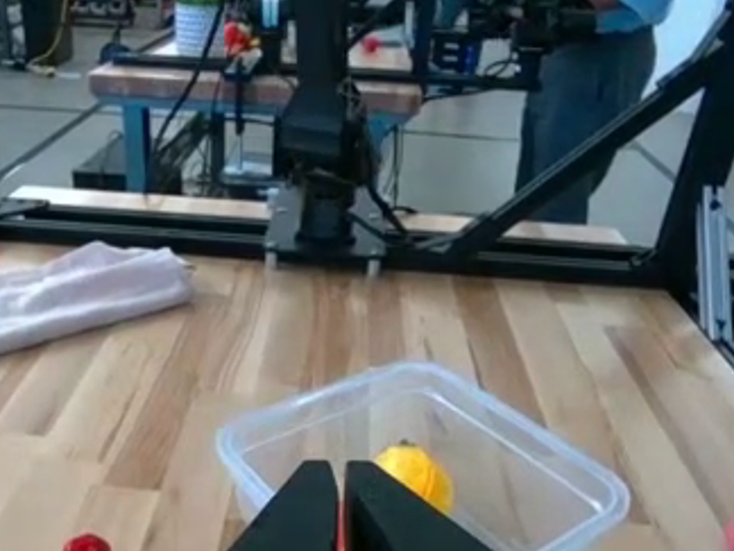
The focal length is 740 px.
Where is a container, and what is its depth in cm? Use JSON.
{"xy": [542, 499], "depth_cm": 42.1}
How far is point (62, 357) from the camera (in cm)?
60.3
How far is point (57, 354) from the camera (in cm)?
60.6
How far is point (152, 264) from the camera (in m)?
0.69
